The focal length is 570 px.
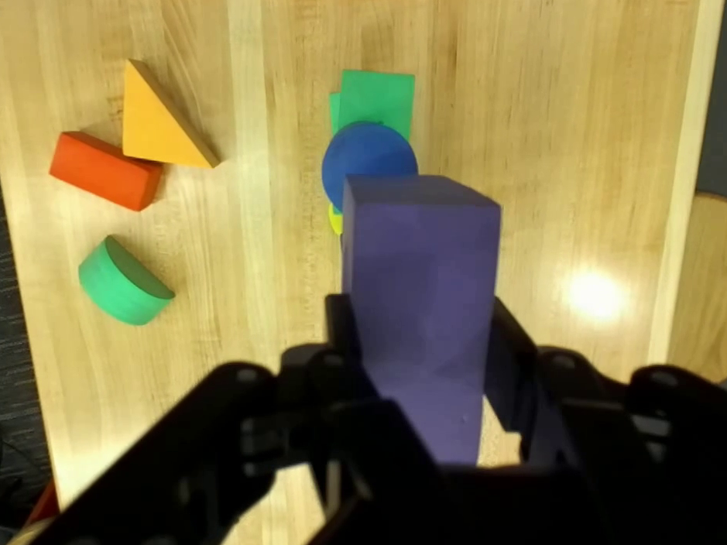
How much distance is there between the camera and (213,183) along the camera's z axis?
0.483 meters

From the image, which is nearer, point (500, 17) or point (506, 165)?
point (500, 17)

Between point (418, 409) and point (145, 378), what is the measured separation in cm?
43.1

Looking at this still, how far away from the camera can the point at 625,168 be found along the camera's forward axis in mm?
518

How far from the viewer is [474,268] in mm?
159

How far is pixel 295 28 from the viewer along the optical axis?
0.456m

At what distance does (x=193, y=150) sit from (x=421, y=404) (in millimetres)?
340

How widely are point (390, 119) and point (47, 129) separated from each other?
0.329m

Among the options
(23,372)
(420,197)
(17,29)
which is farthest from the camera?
(23,372)

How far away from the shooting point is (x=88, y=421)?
536 mm

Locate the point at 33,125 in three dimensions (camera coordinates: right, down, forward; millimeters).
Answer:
(-279, -125, 460)

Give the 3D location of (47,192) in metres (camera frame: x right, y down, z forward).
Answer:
(-0.276, -0.070, 0.475)

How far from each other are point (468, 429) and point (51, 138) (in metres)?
0.447

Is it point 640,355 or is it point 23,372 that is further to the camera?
point 23,372

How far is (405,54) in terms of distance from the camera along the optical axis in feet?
1.547

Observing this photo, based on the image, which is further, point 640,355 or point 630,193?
point 640,355

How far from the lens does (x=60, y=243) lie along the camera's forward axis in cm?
48.7

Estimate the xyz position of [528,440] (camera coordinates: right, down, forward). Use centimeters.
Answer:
(3.9, 4.0, 14.0)

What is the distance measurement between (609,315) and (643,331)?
0.129 ft

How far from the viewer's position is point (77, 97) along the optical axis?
1.495 ft

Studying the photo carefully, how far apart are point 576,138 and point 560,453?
449 mm

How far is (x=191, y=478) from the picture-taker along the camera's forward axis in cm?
8.8

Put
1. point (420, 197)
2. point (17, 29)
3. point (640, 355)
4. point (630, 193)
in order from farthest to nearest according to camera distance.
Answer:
point (640, 355) > point (630, 193) > point (17, 29) > point (420, 197)
